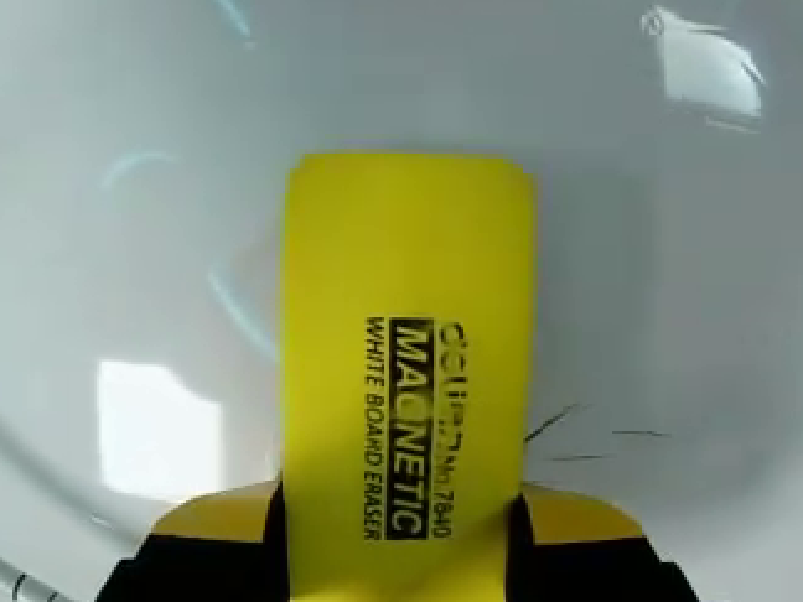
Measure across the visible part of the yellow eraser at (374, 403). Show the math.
Physical span ≈ 4.3 cm
Opposite edges: (284, 401), (524, 408)
Apparent span = √((524 - 284)² + (408 - 401)²) = 240 px
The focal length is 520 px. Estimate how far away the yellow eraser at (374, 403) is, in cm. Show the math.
Distance = focal length · physical span / apparent span = 520 · 4.3 / 240 = 9.3 cm
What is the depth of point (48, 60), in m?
0.132
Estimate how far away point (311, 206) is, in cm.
9.0
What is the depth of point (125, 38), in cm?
13.2
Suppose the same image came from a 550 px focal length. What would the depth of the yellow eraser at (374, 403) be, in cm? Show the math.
Distance = focal length · physical span / apparent span = 550 · 4.3 / 240 = 9.9 cm
